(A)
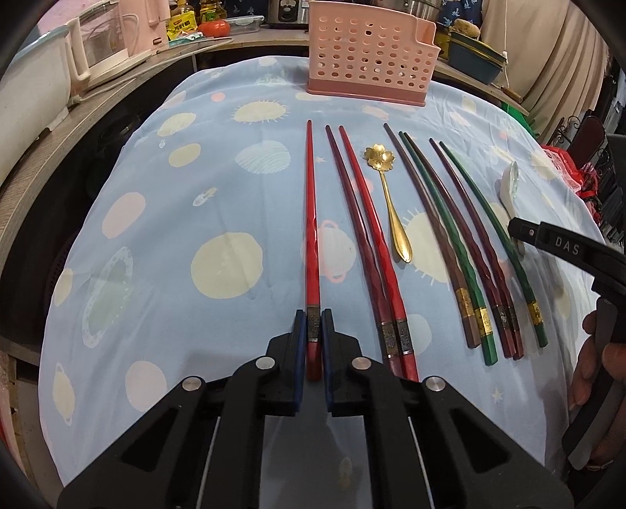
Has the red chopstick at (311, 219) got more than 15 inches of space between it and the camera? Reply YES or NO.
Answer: NO
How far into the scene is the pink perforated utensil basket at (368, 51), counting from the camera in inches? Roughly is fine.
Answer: I'd say 9 inches.
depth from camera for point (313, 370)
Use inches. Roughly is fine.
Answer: 4 inches or so.
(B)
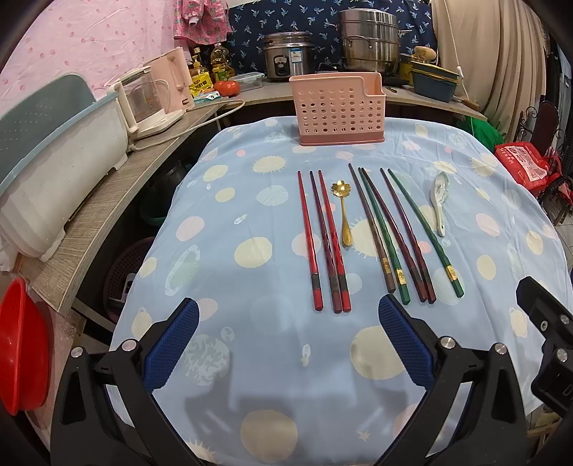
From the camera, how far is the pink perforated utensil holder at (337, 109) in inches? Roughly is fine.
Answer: 15 inches.
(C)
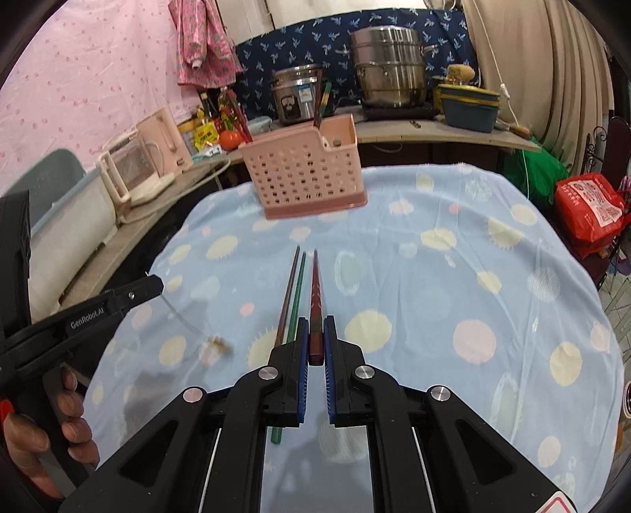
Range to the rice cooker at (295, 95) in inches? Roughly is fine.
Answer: It's 31 inches away.
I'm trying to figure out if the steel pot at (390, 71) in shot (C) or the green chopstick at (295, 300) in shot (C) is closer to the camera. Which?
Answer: The green chopstick is in front.
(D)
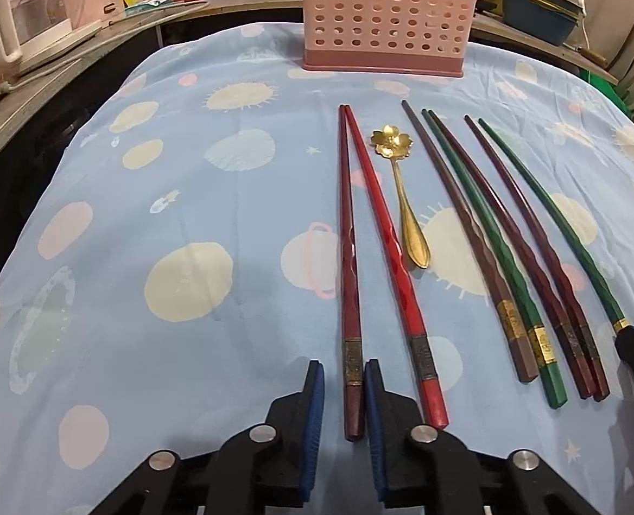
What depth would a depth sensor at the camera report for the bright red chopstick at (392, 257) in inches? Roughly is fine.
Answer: Looks like 6 inches.
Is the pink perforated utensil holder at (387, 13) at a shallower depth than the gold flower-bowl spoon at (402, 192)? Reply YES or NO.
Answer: NO
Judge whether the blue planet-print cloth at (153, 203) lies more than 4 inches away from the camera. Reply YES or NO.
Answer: YES
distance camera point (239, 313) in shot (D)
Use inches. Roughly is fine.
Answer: 6 inches from the camera.
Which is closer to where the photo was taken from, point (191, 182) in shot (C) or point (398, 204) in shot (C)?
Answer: Point (398, 204) in shot (C) sits closer.
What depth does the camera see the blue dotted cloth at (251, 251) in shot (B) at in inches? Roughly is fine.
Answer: 10 inches or so.
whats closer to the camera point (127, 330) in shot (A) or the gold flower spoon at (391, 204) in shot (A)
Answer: Point (127, 330) in shot (A), I think.
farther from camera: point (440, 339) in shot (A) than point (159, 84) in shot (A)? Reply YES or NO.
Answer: NO
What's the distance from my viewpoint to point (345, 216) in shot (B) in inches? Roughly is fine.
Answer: 11 inches from the camera.
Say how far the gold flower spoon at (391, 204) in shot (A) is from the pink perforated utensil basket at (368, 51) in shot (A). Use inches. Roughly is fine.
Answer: Looks like 9 inches.
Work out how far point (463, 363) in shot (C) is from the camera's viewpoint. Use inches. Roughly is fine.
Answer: Estimated at 7 inches.
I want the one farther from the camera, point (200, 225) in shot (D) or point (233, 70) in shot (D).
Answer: Point (233, 70) in shot (D), it's more distant.
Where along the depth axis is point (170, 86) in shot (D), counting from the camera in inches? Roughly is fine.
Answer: Roughly 12 inches.
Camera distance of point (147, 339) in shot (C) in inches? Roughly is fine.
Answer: That's 11 inches.
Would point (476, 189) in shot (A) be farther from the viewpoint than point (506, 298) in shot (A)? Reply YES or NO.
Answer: YES
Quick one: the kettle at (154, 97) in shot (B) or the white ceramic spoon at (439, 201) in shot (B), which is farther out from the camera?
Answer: The kettle is further away.
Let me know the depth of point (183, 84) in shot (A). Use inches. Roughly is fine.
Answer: Maybe 12 inches.
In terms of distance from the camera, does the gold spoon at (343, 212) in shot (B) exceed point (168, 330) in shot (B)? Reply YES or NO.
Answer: YES
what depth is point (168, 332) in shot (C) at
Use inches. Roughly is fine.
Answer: Close to 11 inches.
